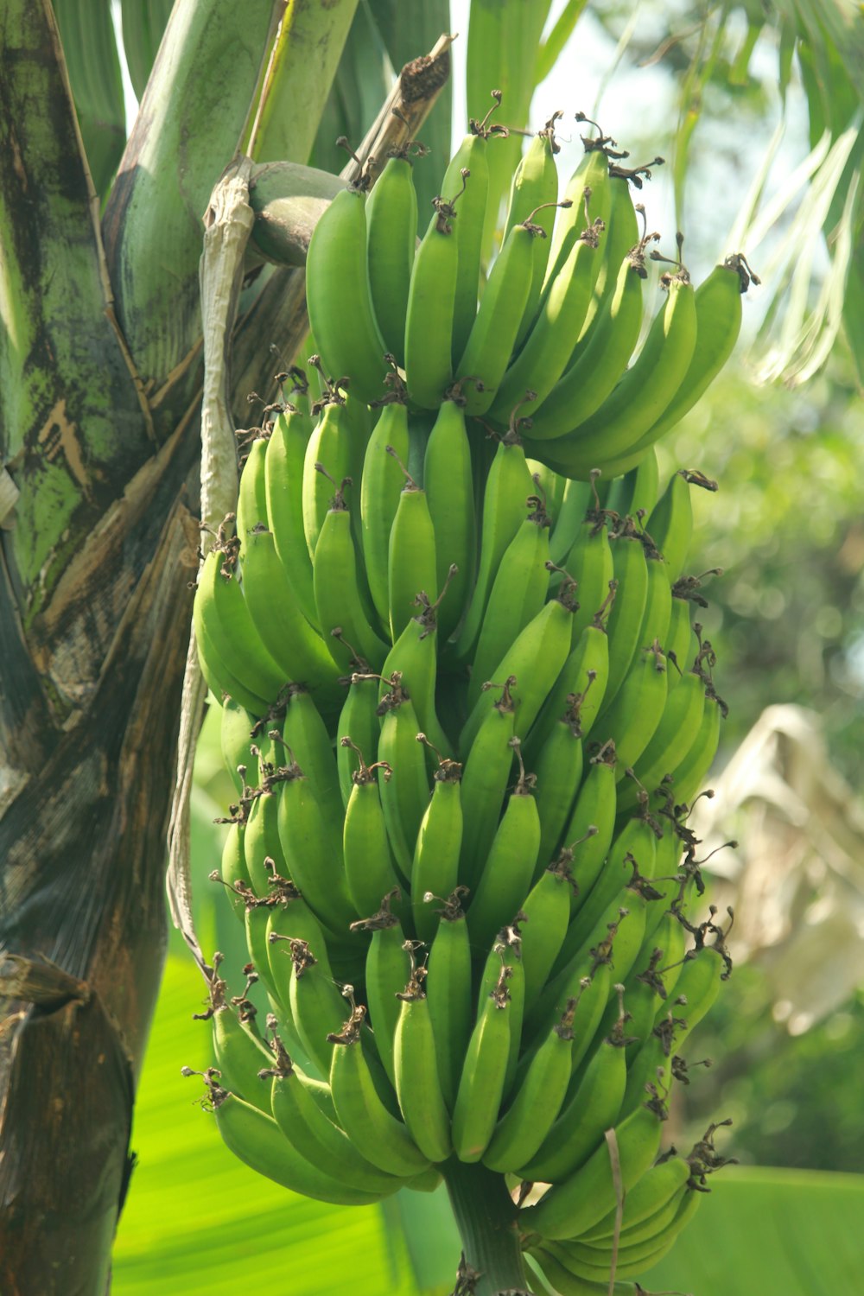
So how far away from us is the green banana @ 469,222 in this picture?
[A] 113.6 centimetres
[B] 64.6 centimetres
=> [A]
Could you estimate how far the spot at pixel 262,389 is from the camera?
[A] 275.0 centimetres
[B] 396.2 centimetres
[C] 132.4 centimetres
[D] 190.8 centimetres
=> [C]
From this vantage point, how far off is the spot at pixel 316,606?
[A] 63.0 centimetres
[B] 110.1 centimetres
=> [B]
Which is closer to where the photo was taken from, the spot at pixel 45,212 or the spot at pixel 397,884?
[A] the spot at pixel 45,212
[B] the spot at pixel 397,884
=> [B]
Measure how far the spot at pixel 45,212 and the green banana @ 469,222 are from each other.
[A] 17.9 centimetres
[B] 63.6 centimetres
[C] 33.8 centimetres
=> [C]
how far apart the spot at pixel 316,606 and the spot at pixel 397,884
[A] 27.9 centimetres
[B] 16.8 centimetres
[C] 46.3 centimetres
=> [B]
